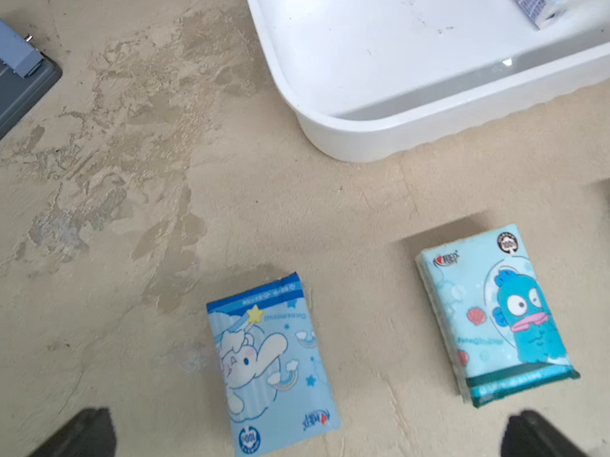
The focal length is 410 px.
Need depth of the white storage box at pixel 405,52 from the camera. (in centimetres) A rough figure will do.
28
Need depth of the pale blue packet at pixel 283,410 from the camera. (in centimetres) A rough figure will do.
19
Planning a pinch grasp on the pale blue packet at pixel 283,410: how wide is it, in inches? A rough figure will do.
2
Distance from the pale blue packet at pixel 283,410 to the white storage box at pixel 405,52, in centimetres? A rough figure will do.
22
